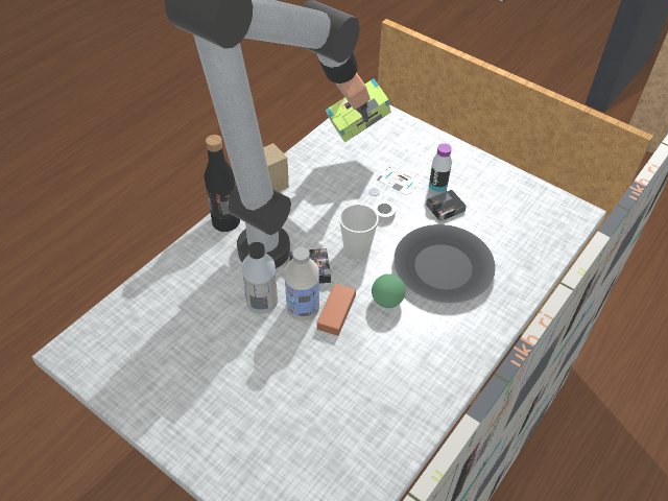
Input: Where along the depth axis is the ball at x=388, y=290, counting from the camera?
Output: 1.36 m or so.
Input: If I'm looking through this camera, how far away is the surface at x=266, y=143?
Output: Close to 2.76 m.
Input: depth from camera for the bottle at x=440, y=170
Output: 1.55 m, roughly.
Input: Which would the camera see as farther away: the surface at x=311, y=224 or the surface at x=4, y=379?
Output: The surface at x=4, y=379, by depth.
